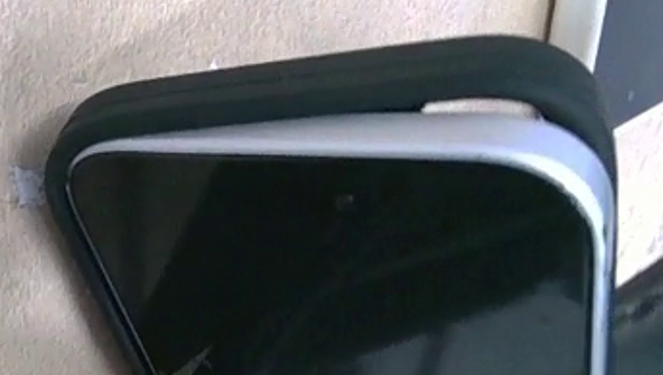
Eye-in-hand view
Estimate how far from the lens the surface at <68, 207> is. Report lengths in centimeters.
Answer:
12 cm
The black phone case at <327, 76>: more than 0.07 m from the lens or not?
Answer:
yes
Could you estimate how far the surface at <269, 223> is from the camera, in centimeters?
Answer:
11 cm
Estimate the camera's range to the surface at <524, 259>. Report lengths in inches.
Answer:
4 in
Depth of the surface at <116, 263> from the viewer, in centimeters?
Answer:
12 cm
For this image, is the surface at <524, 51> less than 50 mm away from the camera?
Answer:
no
